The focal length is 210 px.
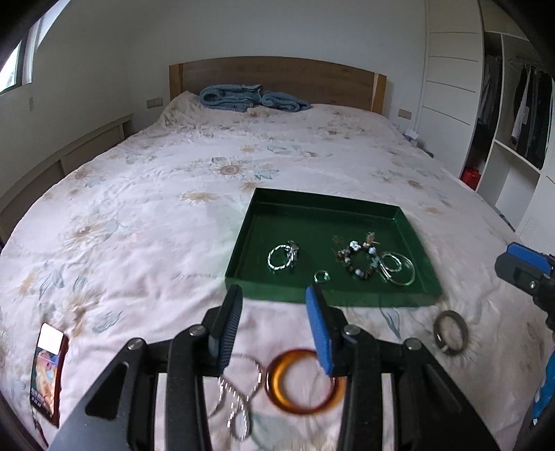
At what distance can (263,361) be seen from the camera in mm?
193

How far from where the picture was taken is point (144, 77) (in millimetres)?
1249

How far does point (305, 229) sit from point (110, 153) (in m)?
0.878

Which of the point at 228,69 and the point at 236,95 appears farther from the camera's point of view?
the point at 228,69

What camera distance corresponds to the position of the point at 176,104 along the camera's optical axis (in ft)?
3.832

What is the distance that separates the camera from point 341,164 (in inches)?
24.60

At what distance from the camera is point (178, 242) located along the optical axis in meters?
0.320

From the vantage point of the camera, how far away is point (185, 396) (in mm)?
44

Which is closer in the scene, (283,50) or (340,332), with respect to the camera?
(340,332)

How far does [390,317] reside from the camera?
23.2cm

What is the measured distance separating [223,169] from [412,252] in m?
0.482

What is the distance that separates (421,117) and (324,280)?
2266 mm

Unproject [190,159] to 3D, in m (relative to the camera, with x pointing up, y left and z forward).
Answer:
(0.234, 0.264, 0.610)

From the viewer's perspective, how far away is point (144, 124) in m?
1.552

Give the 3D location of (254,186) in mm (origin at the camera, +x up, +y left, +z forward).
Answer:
(105, 46, 471)

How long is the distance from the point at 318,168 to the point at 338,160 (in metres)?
0.121

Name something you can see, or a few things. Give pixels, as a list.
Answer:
- glossy amber bangle (302, 382)
- grey-brown stone bangle (450, 332)
- small silver ring (322, 277)
- dark beaded bracelet (361, 260)
- twisted silver bangle (279, 258)

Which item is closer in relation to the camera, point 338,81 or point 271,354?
point 271,354
